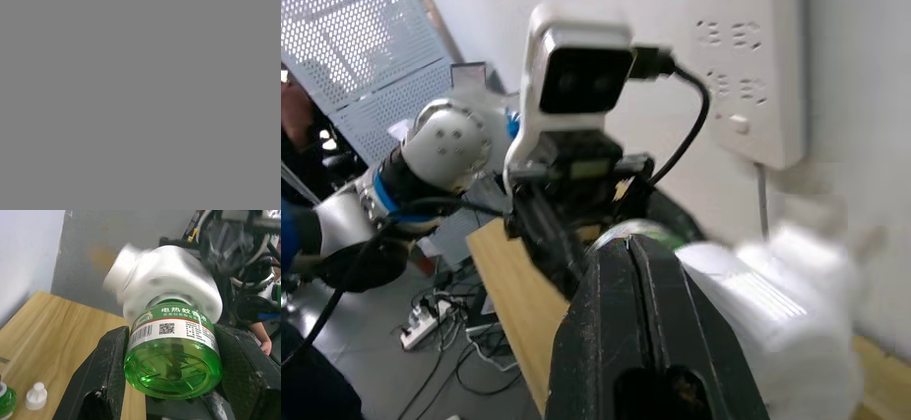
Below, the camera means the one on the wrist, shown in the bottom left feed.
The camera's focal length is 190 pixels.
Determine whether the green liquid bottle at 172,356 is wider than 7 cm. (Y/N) N
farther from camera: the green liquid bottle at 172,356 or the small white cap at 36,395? Depth comparison of the green liquid bottle at 172,356 and the small white cap at 36,395: the farther is the small white cap.
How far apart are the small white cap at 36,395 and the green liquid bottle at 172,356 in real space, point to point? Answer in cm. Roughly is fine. distance from the small white cap at 36,395 to the green liquid bottle at 172,356 is roughly 28 cm
